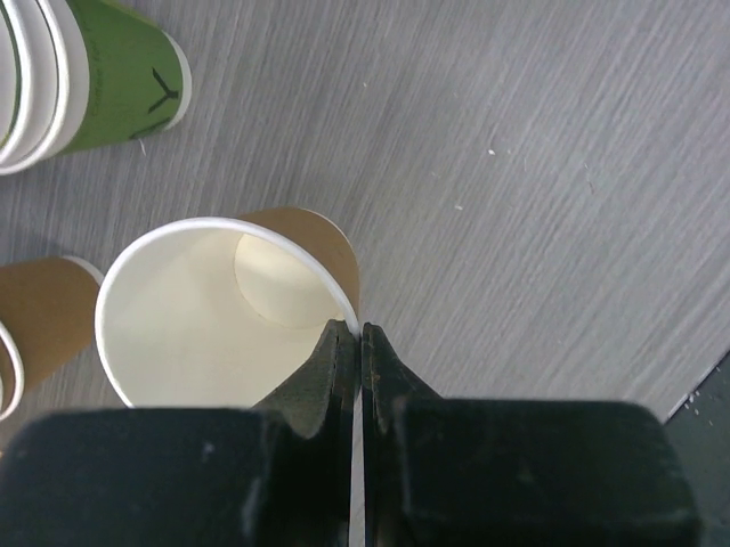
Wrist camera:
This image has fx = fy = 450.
What's the lateral misalignment of the cup at pixel column 213, row 307 relative to the jaws? A rough figure will do. Tell me briefly.
Should be 63 mm left.
How far should the end effector advance along its axis to be level with the cup at pixel column 213, row 307? A rough figure will do. Tell me briefly.
Roughly 33 mm ahead of the tips.
